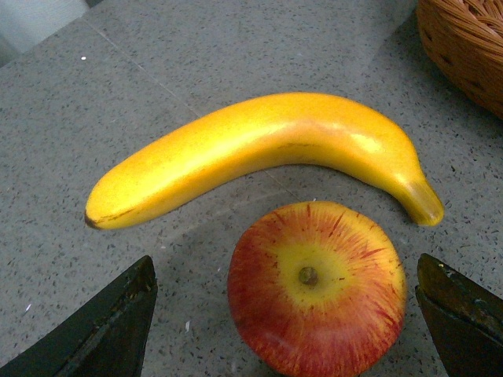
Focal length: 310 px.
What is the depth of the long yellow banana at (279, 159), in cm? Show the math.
Real span ≈ 15.4 cm
Edges: (123, 161), (417, 158)
Span in pixels = √((417 - 123)² + (161 - 158)²) = 294 px
Depth = focal length × real span / span in pixels = 310 × 15.4 / 294 = 16.2 cm
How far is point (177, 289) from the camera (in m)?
0.17
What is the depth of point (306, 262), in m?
0.11
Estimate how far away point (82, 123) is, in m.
0.23
